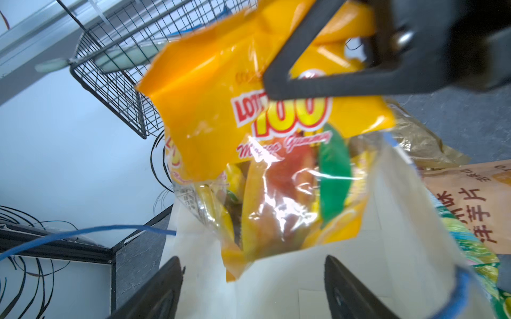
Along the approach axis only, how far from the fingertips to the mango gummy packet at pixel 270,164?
It's 3.2 cm.

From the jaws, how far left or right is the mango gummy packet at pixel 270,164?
1.1 cm right or so.

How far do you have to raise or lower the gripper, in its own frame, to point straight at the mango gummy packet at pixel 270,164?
The gripper should go 3.9 cm up.

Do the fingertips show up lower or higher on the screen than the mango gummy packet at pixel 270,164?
In the picture, the fingertips appear lower than the mango gummy packet at pixel 270,164.

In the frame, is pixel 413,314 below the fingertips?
Yes.

